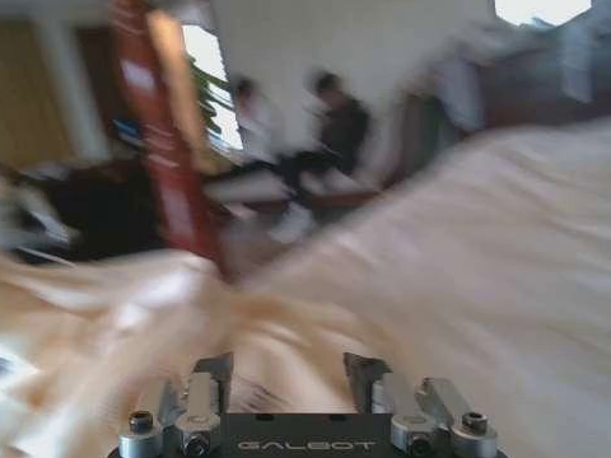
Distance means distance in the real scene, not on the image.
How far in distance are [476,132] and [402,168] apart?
1.539 ft

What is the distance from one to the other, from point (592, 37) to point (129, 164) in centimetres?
281.5

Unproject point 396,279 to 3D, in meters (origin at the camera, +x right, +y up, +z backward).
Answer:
(0.117, -0.066, -0.655)

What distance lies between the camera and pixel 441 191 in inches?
42.29

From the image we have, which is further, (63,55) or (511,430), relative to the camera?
(63,55)

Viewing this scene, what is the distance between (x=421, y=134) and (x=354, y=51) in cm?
102.8

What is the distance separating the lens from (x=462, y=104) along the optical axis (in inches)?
119.56

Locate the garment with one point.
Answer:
[106, 328]

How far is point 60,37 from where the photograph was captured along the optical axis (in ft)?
15.577

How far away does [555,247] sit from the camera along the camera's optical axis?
0.626 m

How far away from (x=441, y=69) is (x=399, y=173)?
0.651 m

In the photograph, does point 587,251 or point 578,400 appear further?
point 587,251

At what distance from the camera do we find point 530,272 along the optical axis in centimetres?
57.5

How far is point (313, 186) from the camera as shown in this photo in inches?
137.96

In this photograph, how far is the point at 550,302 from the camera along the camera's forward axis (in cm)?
51.2

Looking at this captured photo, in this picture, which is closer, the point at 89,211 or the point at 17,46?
the point at 89,211

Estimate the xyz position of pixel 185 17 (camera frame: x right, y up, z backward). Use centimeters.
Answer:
(-113.6, 199.6, -470.5)

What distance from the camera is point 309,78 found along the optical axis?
415.0 centimetres
